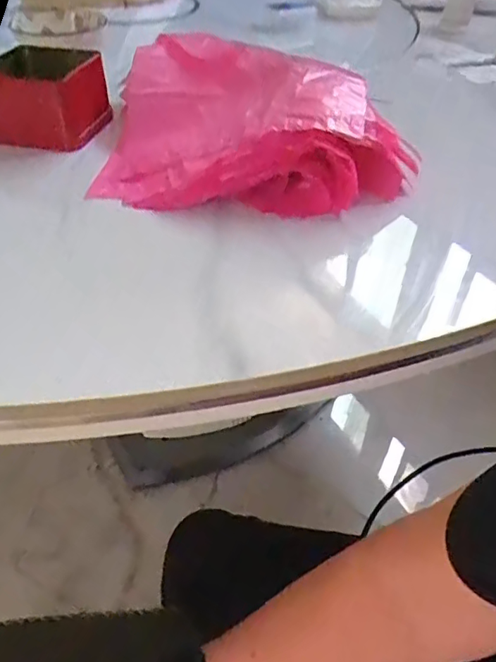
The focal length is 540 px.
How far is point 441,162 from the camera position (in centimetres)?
80.2

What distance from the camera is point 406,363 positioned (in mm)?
330

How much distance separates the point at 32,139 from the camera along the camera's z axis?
49.4 cm

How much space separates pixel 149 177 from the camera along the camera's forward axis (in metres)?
0.440

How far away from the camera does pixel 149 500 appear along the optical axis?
1.090 m

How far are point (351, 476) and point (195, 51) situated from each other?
0.796 metres

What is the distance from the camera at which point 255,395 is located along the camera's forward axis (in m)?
0.308

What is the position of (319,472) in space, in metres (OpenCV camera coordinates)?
(0.139, 0.275, 1.045)

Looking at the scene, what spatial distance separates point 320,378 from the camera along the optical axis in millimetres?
315

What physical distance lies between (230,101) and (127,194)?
0.127 metres

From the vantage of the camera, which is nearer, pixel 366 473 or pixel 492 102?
pixel 492 102

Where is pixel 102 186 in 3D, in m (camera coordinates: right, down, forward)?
(-0.124, -0.123, 0.460)

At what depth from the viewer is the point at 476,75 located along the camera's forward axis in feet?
2.363

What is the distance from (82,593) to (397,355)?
814 mm

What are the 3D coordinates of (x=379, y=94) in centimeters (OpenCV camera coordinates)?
(20.5, -36.8, 83.9)

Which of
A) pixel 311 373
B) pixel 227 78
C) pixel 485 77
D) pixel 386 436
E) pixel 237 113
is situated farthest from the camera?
pixel 386 436

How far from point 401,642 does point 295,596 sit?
0.062 metres

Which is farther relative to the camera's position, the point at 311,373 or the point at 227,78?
the point at 227,78

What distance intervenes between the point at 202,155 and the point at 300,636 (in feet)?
1.136

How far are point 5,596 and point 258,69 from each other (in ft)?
2.570

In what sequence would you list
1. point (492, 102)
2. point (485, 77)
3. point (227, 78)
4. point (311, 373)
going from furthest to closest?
1. point (485, 77)
2. point (492, 102)
3. point (227, 78)
4. point (311, 373)

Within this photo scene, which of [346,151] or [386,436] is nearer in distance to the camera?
[346,151]

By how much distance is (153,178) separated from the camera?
43.8 centimetres
